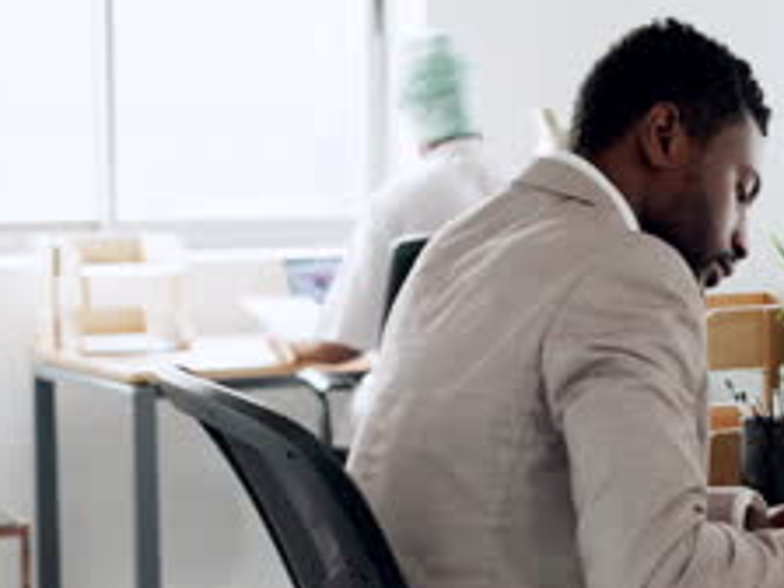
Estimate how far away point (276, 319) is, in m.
4.145
